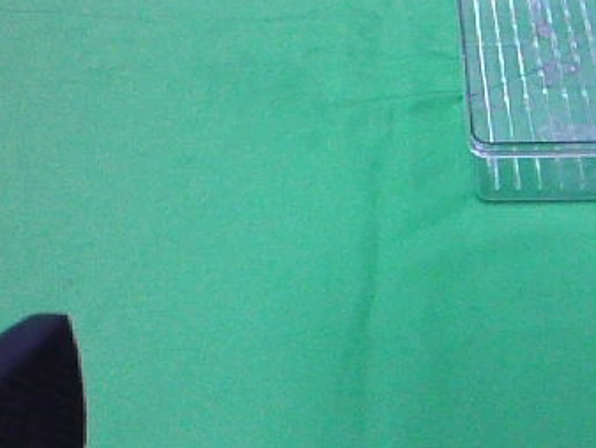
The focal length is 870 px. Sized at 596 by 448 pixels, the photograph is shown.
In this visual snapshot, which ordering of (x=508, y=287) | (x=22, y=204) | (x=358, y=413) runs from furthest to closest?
1. (x=22, y=204)
2. (x=508, y=287)
3. (x=358, y=413)

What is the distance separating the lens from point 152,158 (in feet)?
1.560

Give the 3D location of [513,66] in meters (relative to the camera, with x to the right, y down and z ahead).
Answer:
(0.124, -0.090, 0.489)

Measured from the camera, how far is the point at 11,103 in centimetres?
50.9

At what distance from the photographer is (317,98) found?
489mm

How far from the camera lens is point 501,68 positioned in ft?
1.603

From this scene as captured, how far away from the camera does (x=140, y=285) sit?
42.9 centimetres

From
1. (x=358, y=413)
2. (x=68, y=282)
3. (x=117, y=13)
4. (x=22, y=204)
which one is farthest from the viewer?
(x=117, y=13)

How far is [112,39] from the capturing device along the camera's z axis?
533 millimetres

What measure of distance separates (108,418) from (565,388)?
0.640 feet

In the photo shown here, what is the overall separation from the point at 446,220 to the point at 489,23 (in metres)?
0.148

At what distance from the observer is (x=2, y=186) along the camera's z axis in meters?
0.474

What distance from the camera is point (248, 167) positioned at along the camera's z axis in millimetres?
465

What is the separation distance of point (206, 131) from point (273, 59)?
65mm

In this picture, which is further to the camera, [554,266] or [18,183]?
[18,183]

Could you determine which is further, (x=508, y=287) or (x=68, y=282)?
(x=68, y=282)

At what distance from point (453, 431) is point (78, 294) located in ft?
0.608

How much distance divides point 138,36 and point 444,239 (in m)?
0.233

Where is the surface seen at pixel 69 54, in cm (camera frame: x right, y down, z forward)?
(-13.4, -10.1, 52.9)

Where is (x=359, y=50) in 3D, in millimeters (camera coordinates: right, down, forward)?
(36, -102, 508)

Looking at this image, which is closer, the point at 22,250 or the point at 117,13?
the point at 22,250

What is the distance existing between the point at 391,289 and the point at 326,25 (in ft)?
0.623

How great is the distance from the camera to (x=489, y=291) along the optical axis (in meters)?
0.407
